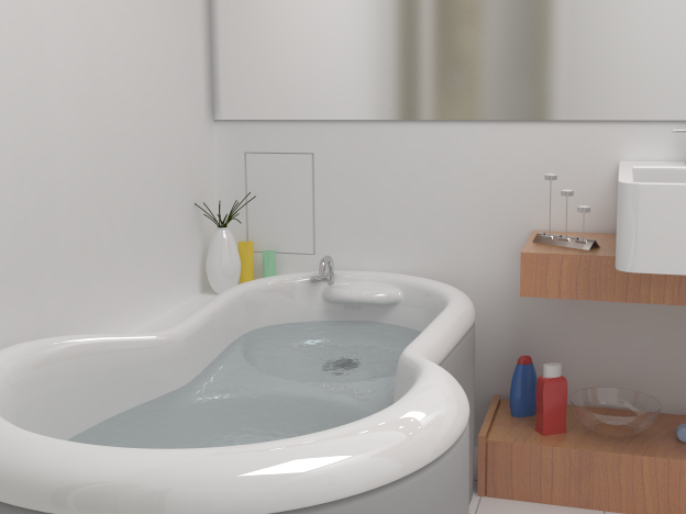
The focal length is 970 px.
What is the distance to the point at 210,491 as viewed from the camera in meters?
1.38

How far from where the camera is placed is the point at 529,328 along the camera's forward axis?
9.99 ft

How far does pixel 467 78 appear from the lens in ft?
9.64

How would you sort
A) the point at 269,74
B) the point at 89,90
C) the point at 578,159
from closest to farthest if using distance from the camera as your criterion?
the point at 89,90
the point at 578,159
the point at 269,74

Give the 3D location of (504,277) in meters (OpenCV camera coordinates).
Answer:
(0.49, 0.06, 3.04)

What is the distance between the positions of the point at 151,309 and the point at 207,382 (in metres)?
0.46

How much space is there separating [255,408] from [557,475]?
3.14ft

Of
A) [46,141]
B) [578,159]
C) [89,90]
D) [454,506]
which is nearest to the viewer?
[454,506]

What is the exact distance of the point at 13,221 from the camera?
2.14 m

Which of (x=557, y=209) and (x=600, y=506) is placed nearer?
(x=600, y=506)

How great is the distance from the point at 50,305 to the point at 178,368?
1.14 ft

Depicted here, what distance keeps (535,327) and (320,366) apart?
0.80m

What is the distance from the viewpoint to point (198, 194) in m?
3.10

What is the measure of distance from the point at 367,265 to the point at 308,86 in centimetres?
60

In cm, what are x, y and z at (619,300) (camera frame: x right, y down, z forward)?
(72, 11, 260)

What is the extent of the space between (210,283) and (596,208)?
1214 millimetres

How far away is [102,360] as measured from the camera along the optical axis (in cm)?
219

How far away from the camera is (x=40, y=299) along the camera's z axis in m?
2.26

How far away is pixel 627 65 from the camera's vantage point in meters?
2.81

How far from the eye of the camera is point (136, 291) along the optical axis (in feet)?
8.94

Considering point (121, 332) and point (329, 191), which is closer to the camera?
point (121, 332)

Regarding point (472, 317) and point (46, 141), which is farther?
point (472, 317)

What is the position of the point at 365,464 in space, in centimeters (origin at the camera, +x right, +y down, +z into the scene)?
(3, 31, 148)
